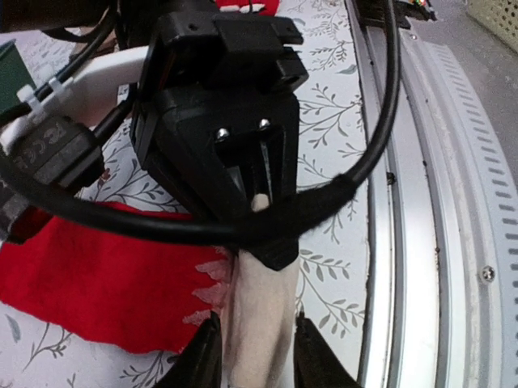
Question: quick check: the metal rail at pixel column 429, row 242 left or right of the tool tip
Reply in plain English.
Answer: Aligning the TCP with the metal rail at pixel column 429, row 242 requires a shift to the right.

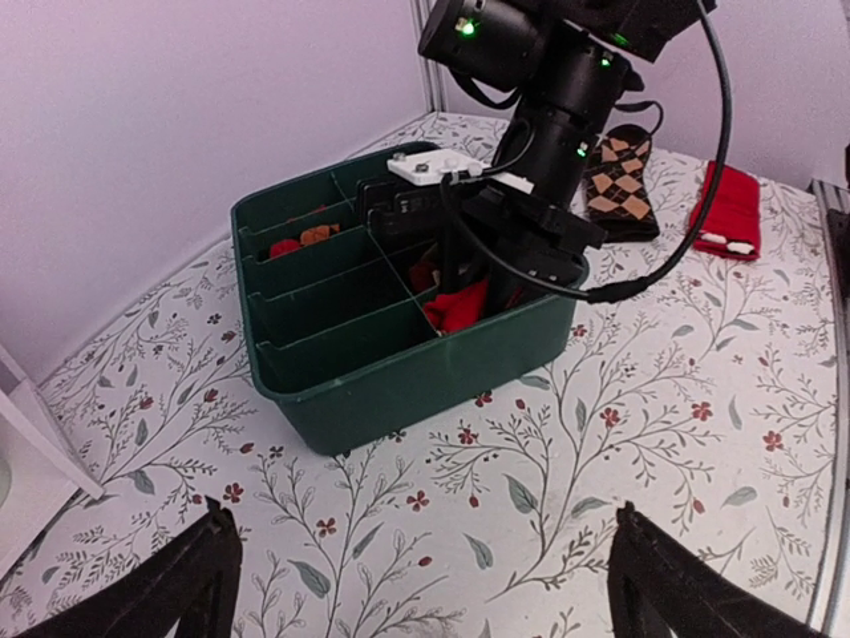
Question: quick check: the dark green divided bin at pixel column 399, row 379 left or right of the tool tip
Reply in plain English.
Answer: Aligning the TCP with the dark green divided bin at pixel column 399, row 379 requires a shift to the left.

